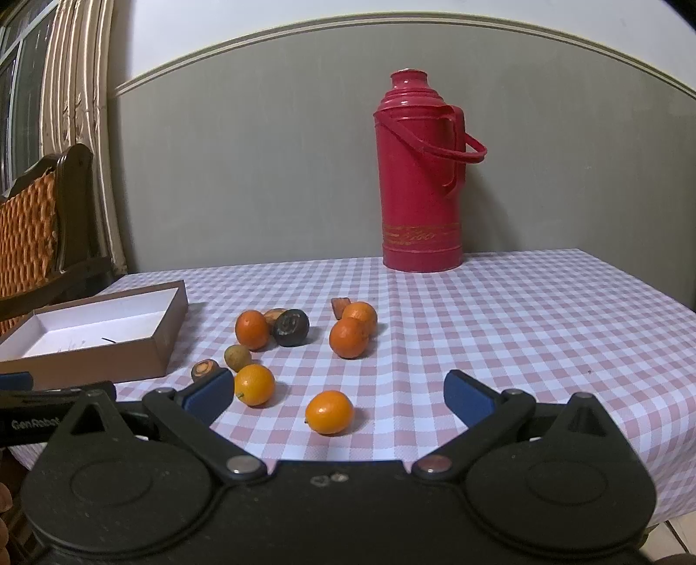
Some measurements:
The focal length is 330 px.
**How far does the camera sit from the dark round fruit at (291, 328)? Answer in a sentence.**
The distance between the lens and the dark round fruit at (291, 328) is 32.9 centimeters.

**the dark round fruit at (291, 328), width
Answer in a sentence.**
In reality, the dark round fruit at (291, 328) is 3.8 centimeters wide.

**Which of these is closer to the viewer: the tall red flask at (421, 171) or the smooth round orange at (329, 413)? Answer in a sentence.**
In this photo, of the tall red flask at (421, 171) and the smooth round orange at (329, 413), the one closer to the camera is the smooth round orange.

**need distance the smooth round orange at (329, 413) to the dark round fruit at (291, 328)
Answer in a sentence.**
Taking depth into account, the smooth round orange at (329, 413) and the dark round fruit at (291, 328) are 14.2 centimeters apart.

